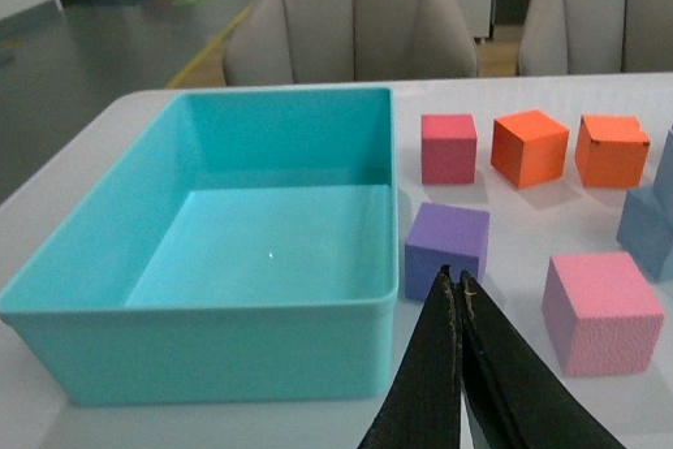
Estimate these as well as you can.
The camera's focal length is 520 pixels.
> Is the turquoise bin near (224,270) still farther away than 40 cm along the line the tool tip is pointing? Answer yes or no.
no
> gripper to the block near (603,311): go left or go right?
right
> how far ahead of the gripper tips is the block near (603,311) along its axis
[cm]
16.0 cm
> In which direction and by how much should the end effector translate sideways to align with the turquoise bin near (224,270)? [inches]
left by 6.3 in
